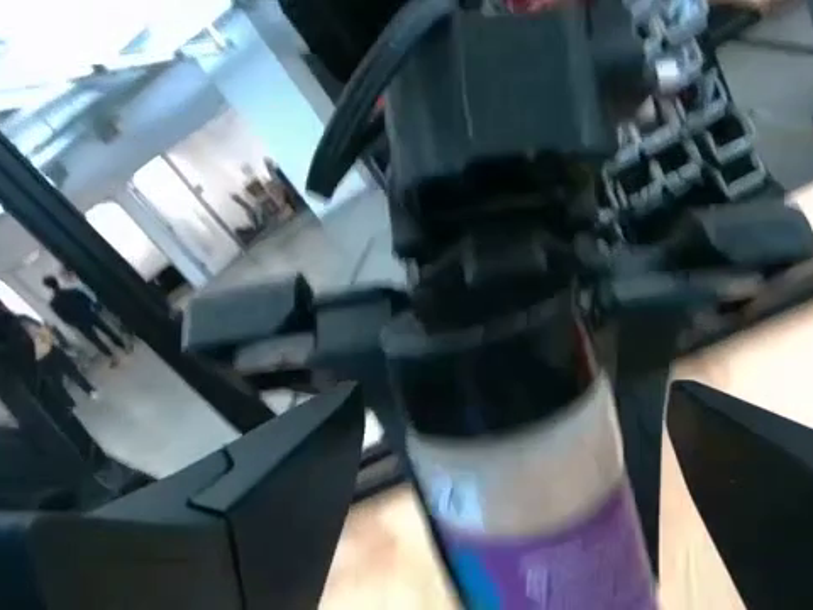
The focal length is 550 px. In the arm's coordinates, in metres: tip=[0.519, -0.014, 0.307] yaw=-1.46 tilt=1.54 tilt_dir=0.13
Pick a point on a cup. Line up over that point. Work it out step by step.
Cup: at (534, 492)
Where the gripper would land: (515, 402)
Offset right in the picture ≈ -0.006 m, ignoring height (the point only appears right of the landing spot because of the viewpoint)
Offset up in the picture ≈ -0.007 m
Picture right, in the arm's axes = (cos(yaw), sin(yaw)) = (cos(-1.46), sin(-1.46)) = (0.111, -0.994)
Picture up, in the arm's axes = (-sin(yaw), cos(yaw)) = (0.994, 0.111)
Move = offset right × picture right + offset up × picture up = -0.006 × (0.111, -0.994) + (-0.007) × (0.994, 0.111) = (-0.008, 0.005) m
Goal = tip + move = (0.519, -0.014) + (-0.008, 0.005) = (0.511, -0.009) m
Distance to move = √((-0.008)² + 0.005²) = 0.009 m
Already lined up (within 0.02 m)? 0.009 < 0.02, so yes
